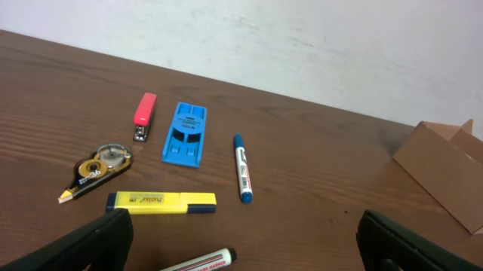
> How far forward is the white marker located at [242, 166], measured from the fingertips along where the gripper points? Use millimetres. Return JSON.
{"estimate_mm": 227}
